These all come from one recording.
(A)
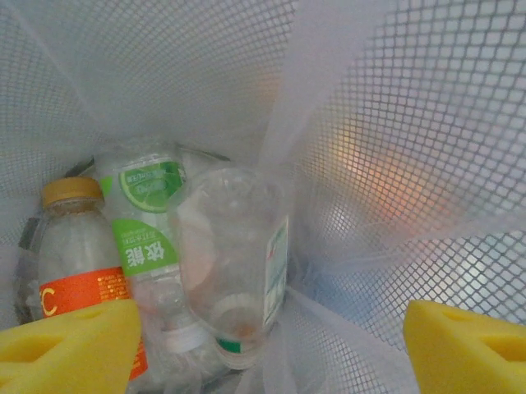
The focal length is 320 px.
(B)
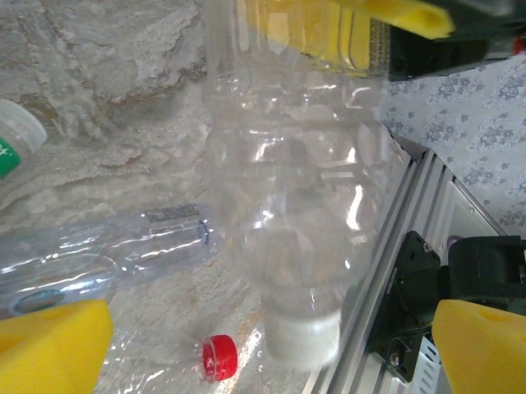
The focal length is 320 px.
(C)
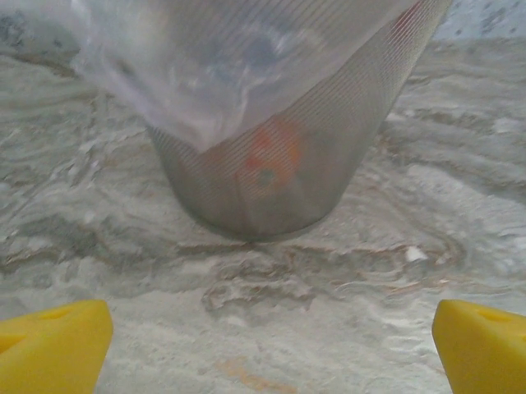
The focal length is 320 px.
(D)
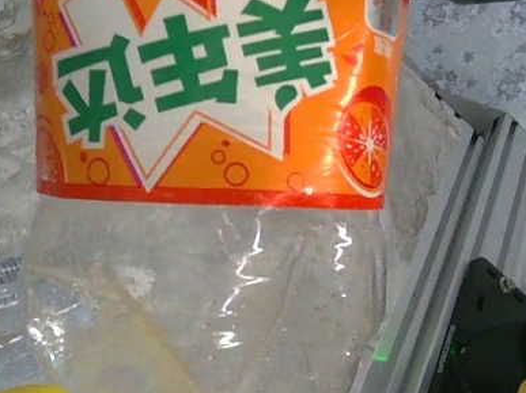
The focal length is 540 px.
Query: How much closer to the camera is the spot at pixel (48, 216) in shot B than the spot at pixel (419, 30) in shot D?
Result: 32.5cm
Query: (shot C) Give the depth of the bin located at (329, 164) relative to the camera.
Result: 25.2cm
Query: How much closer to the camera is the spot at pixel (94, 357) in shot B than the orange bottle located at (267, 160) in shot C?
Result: 13.7cm
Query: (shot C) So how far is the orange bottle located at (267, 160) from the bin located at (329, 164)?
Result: 5.7cm
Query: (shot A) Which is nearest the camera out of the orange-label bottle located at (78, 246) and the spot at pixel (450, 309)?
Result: the spot at pixel (450, 309)
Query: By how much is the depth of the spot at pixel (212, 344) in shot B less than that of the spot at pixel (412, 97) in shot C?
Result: 25.6cm
